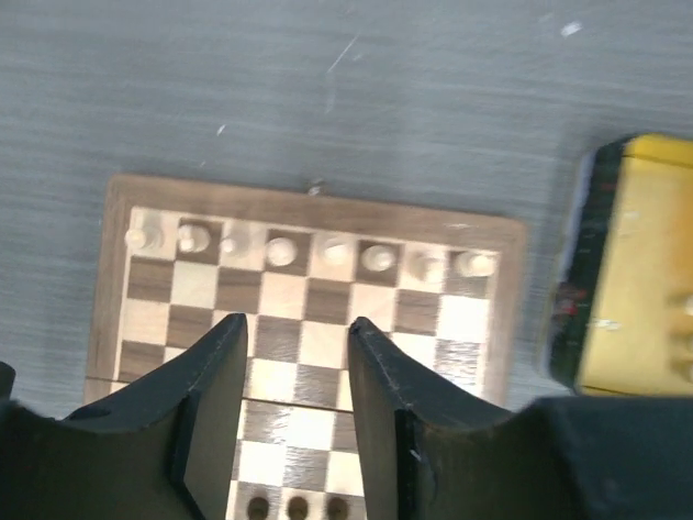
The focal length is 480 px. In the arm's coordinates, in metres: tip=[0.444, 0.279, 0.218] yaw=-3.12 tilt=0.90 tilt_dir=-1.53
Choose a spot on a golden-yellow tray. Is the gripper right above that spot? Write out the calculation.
Golden-yellow tray: pixel (646, 220)
Spot straight below the gripper: (307, 301)
Offset right in the image ≈ 0.243 m
Offset up in the image ≈ 0.057 m
Image right, in the arm's axes = (cos(yaw), sin(yaw)) = (cos(-3.12), sin(-3.12)) = (-1.000, -0.022)
Image up, in the arm's axes = (-sin(yaw), cos(yaw)) = (0.022, -1.000)
Move = offset right · image right + offset up · image up = 0.243 · (-1.000, -0.022) + 0.057 · (0.022, -1.000) = (-0.242, -0.062) m
New position = tip + move = (0.444, 0.279) + (-0.242, -0.062) = (0.202, 0.217) m
Distance to move = √((-0.242)² + (-0.062)²) = 0.250 m
Lined up (within 0.02 m)? 0.250 ≥ 0.02, so no
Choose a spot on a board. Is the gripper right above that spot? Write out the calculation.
Board: pixel (109, 286)
Spot straight below the gripper: (307, 301)
Offset right in the image ≈ -0.137 m
Offset up in the image ≈ 0.011 m
Image right, in the arm's axes = (cos(yaw), sin(yaw)) = (cos(-3.12), sin(-3.12)) = (-1.000, -0.022)
Image up, in the arm's axes = (-sin(yaw), cos(yaw)) = (0.022, -1.000)
Move = offset right · image right + offset up · image up = -0.137 · (-1.000, -0.022) + 0.011 · (0.022, -1.000) = (0.137, -0.008) m
New position = tip + move = (0.444, 0.279) + (0.137, -0.008) = (0.581, 0.271) m
Distance to move = √(0.137² + (-0.008)²) = 0.137 m
Lined up (within 0.02 m)? 0.137 ≥ 0.02, so no
